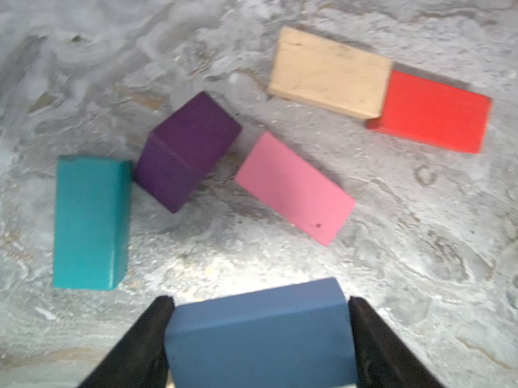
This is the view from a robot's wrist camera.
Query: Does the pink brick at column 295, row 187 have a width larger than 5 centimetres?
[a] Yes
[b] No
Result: [b] No
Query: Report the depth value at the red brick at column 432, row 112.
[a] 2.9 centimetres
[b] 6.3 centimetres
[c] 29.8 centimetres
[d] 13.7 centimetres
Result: [d] 13.7 centimetres
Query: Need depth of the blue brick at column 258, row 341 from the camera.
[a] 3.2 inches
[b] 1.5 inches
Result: [a] 3.2 inches
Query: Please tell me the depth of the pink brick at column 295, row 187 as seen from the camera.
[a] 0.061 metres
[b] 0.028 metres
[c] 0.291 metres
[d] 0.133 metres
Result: [d] 0.133 metres
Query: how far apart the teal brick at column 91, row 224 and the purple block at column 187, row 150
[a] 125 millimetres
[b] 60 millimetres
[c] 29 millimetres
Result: [b] 60 millimetres
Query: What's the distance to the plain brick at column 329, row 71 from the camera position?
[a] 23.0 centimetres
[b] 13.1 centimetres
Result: [b] 13.1 centimetres
